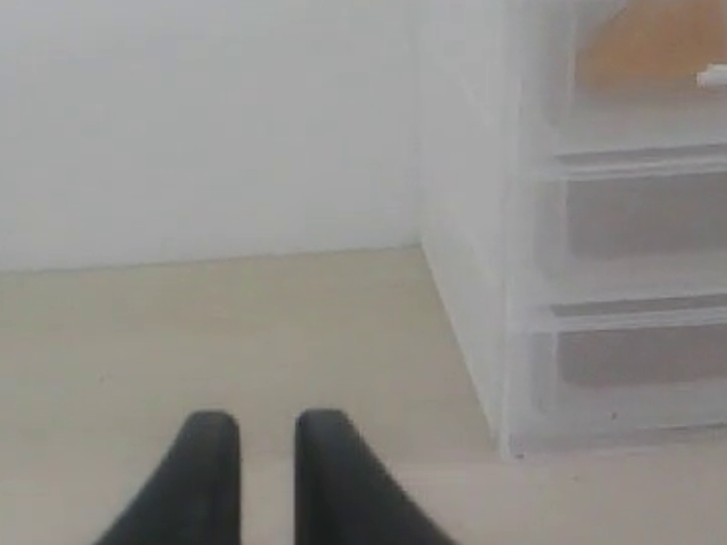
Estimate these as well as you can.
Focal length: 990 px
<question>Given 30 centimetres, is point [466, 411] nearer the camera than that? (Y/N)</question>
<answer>N</answer>
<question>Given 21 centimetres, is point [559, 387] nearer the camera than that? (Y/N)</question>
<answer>N</answer>
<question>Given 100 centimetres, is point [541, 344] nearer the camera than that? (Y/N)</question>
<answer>Y</answer>
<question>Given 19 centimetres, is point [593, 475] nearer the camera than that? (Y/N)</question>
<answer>N</answer>
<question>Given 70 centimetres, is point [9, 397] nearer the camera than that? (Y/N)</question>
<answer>Y</answer>
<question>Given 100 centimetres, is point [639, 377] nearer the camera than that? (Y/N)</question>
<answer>Y</answer>
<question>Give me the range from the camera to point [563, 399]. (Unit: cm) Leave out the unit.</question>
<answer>48.0</answer>
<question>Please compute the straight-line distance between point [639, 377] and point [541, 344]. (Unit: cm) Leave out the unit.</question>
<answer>5.5</answer>
